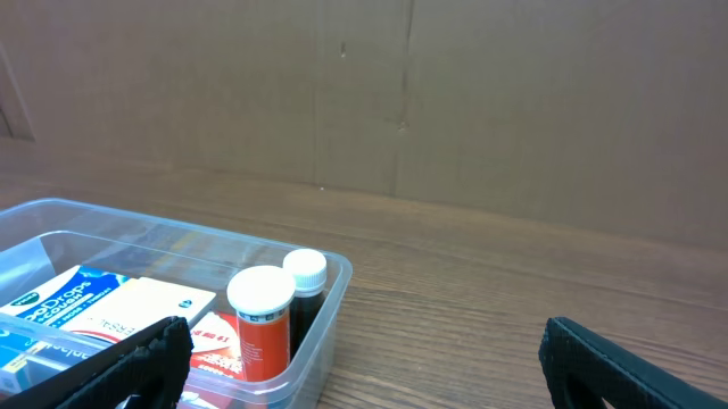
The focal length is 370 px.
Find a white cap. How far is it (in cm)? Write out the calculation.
Pixel: (304, 261)
Edges: (304, 249), (304, 297)
Size in the image = 297 - 249 = 48 px
Real size ≈ 3.3 cm
Distance from the camera = focal length · real size / size in the image = 370 · 3.3 / 48 = 25.4 cm
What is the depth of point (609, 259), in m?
0.491
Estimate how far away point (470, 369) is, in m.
0.317
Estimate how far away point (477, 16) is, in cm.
50.5
